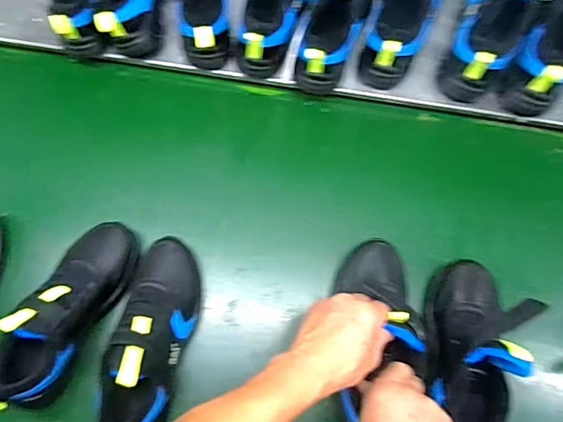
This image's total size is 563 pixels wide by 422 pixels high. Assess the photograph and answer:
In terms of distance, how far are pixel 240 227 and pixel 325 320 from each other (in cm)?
26.5

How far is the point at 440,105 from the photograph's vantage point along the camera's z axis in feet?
2.47

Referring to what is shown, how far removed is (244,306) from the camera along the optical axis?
0.63 metres

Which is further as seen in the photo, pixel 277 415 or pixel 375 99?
pixel 375 99

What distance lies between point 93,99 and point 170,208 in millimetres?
238

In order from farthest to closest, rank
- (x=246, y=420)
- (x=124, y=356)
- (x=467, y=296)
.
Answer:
(x=467, y=296), (x=124, y=356), (x=246, y=420)

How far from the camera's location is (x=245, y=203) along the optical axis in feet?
2.25

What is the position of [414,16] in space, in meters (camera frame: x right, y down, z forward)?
(0.178, -0.263, 0.657)

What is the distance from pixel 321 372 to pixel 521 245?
1.440 ft

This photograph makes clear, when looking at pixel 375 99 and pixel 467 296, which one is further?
pixel 375 99

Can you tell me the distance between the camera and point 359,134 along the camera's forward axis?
71.6 centimetres

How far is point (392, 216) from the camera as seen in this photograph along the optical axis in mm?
686

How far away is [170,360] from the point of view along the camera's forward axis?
0.55 metres

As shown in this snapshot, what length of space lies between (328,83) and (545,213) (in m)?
0.37

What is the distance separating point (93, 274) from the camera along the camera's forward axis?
1.852 feet

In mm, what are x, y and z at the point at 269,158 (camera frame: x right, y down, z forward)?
(-21, -80, 705)

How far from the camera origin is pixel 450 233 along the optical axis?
27.03 inches

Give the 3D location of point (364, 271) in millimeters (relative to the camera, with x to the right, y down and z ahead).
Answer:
(109, 82, 619)

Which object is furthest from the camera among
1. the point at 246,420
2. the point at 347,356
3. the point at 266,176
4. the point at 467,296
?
the point at 266,176

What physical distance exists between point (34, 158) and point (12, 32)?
23.1 cm

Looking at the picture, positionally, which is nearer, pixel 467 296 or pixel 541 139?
pixel 467 296

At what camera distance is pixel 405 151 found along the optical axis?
0.72m

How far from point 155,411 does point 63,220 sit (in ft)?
1.05
